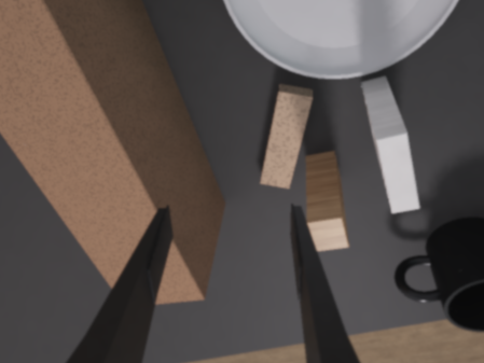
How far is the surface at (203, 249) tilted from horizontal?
Approx. 90°

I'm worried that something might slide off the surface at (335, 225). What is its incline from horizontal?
Approx. 0°

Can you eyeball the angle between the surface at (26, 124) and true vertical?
Approx. 90°

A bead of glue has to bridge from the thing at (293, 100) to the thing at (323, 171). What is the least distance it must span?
Approx. 0.4 inches

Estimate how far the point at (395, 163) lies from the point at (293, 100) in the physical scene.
Approx. 3.7 inches

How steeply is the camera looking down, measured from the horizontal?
Approx. 50°

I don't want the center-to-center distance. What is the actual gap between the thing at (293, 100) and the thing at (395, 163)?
Approx. 1.5 inches

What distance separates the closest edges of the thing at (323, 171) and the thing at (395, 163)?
Approx. 1.3 inches

